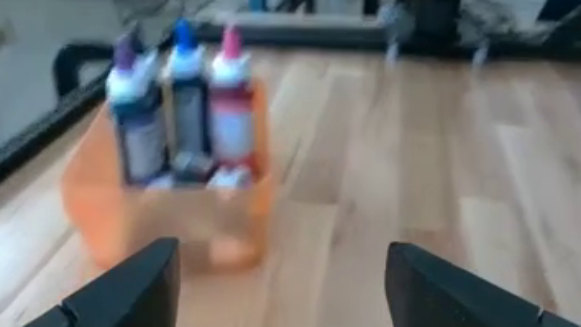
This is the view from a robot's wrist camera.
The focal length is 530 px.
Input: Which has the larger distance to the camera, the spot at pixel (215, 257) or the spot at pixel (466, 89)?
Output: the spot at pixel (466, 89)
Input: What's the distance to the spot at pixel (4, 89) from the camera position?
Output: approximately 2.791 metres
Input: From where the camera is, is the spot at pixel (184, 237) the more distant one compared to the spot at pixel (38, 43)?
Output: no
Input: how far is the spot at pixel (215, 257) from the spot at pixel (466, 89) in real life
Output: approximately 0.411 metres
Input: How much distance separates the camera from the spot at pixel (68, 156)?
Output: approximately 0.482 metres
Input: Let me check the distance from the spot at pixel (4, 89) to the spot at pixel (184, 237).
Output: approximately 2.930 metres
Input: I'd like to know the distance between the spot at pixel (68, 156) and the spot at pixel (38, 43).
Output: approximately 3.412 metres
